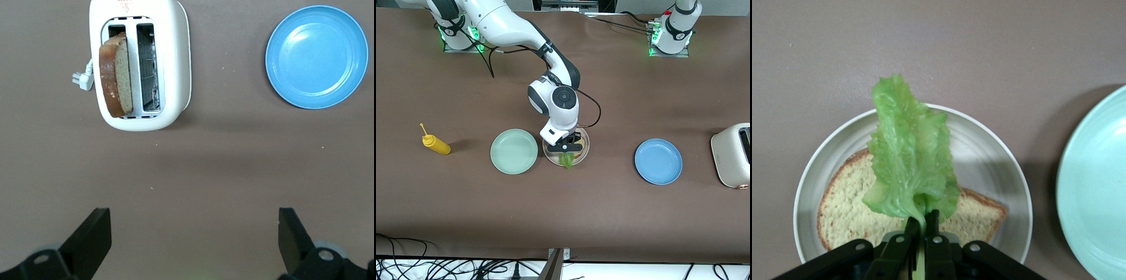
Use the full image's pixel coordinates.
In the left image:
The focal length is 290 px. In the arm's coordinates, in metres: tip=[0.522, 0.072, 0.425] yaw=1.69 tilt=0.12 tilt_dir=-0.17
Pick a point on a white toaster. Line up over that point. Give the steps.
White toaster: at (169, 44)
Going straight down, the gripper lands at: (216, 92)
Offset right in the picture ≈ -0.062 m
Offset up in the picture ≈ 0.097 m
Picture right, in the arm's axes = (cos(yaw), sin(yaw)) = (cos(1.69), sin(1.69)) = (-0.119, 0.993)
Picture up, in the arm's axes = (-sin(yaw), cos(yaw)) = (-0.993, -0.119)
Move = offset right × picture right + offset up × picture up = -0.062 × (-0.119, 0.993) + 0.097 × (-0.993, -0.119) = (-0.089, -0.073) m
Goal = tip + move = (0.522, 0.072) + (-0.089, -0.073) = (0.433, -0.001) m
Distance to move = √((-0.089)² + (-0.073)²) = 0.115 m
Lined up before moving (within 0.02 m)? 0.115 ≥ 0.02, so no
